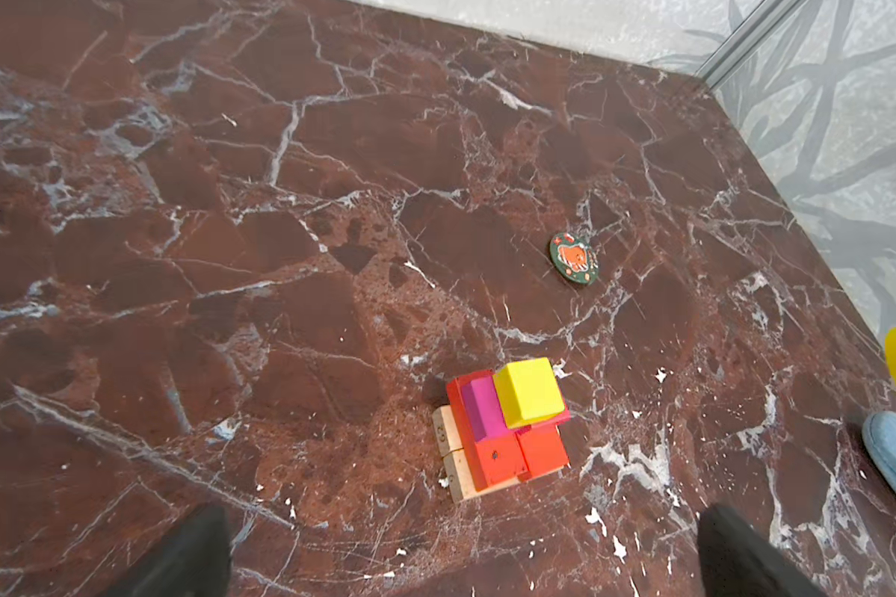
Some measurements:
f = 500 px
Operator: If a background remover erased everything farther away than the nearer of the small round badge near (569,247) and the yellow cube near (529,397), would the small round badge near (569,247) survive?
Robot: no
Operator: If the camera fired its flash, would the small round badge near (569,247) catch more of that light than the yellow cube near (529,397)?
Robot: no
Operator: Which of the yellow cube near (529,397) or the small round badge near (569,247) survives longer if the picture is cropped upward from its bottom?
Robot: the small round badge
